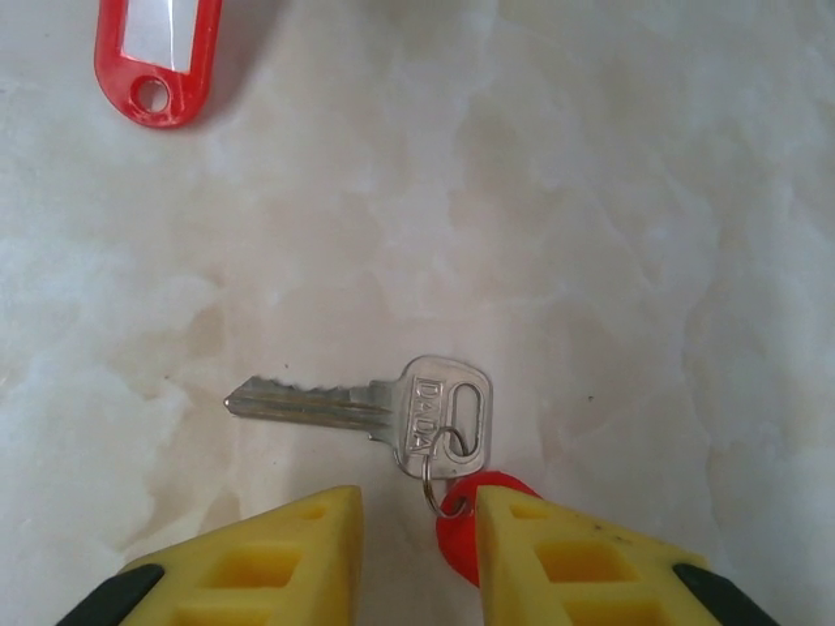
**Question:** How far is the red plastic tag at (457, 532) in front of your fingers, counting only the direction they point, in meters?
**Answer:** Still 0.006 m.

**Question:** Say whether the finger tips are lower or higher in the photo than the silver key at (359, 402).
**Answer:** The finger tips are lower in the photo.

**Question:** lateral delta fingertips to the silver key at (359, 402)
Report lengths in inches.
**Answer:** 0.5 in left, more or less.

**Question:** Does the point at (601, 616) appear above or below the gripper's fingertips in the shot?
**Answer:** In the shot, the point at (601, 616) is below the gripper's fingertips.

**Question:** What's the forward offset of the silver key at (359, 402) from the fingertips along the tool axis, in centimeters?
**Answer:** The silver key at (359, 402) is 1.9 cm ahead.

